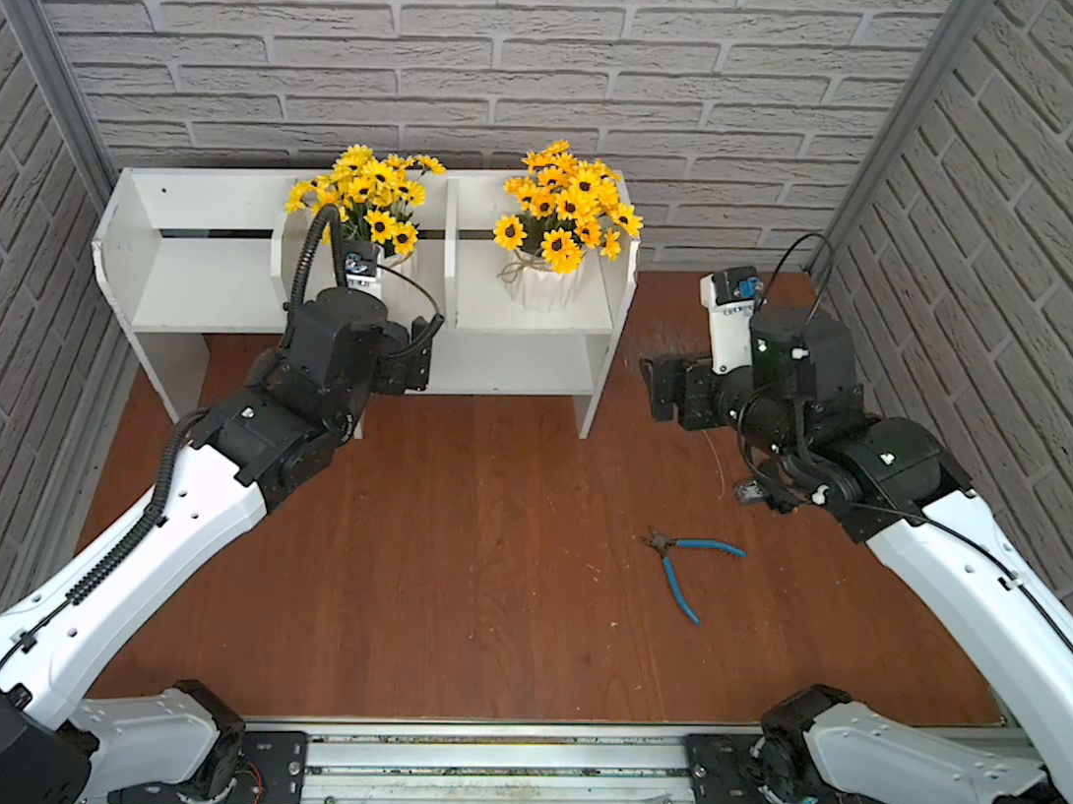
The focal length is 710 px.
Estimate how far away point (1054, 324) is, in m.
0.786
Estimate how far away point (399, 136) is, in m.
1.097
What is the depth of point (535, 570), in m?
0.904
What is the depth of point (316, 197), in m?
0.761
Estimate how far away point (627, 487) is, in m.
0.979
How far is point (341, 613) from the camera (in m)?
0.865
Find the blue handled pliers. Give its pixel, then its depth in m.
(664, 546), 0.917 m
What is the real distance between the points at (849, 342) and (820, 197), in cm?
76.1
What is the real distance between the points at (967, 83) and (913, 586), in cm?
77.1
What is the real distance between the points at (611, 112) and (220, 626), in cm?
87.7
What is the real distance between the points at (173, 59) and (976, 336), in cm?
112.6
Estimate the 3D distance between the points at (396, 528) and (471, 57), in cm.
65.2
